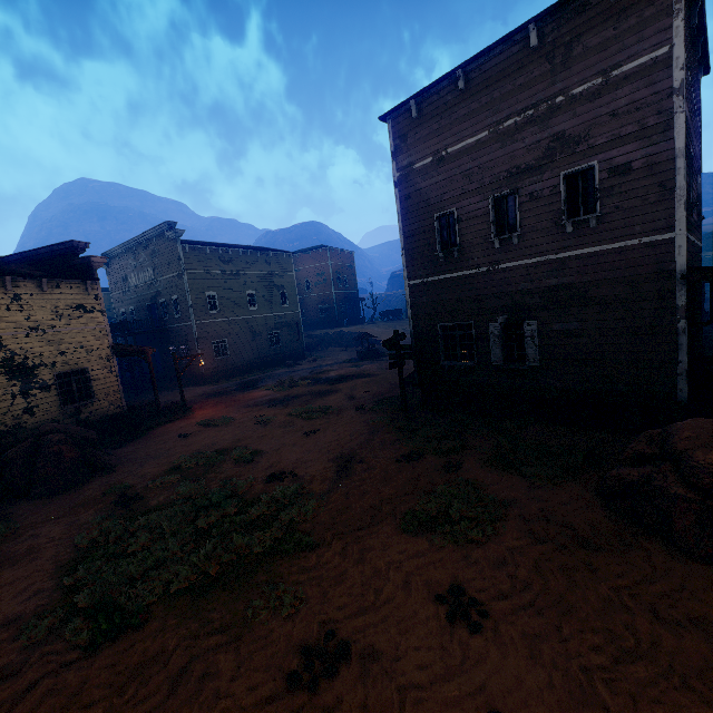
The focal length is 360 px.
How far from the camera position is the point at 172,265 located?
28547 millimetres

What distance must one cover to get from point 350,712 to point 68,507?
9798 millimetres

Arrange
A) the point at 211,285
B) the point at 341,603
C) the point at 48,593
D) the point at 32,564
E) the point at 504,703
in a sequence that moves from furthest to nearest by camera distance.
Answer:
1. the point at 211,285
2. the point at 32,564
3. the point at 48,593
4. the point at 341,603
5. the point at 504,703

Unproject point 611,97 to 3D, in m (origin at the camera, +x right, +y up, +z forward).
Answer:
(6.18, 6.29, 8.66)

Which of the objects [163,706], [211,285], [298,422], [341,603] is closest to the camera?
[163,706]

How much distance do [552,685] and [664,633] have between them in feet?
5.19

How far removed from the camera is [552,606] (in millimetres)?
4672

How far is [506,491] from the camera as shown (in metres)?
7.49

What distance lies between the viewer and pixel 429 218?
1272 centimetres

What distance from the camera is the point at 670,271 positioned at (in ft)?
27.8

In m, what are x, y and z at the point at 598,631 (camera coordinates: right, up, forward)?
(2.89, -3.28, 4.25)

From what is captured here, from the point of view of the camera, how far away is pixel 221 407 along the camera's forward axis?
773 inches

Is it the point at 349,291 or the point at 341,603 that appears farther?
the point at 349,291

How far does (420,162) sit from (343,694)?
13.9 m

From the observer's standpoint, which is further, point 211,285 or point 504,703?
point 211,285

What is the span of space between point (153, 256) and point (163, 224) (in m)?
3.63

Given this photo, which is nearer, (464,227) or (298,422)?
(464,227)

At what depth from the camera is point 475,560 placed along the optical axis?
564 cm

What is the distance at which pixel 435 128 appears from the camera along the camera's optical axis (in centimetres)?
1196

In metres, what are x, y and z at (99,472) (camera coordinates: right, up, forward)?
(-8.62, -3.91, 11.97)

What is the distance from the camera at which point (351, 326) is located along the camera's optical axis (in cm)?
4550

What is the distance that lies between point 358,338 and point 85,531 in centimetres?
2478

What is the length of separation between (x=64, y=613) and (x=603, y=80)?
15580mm
